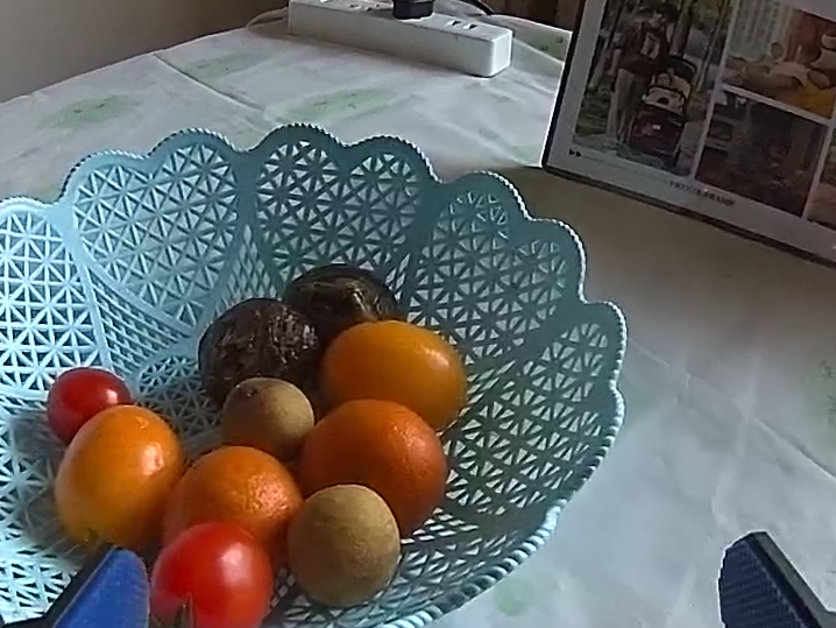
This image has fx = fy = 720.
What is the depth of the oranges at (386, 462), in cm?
19.1
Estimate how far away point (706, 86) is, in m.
0.342
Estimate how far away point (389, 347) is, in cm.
21.2
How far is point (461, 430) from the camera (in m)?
0.223
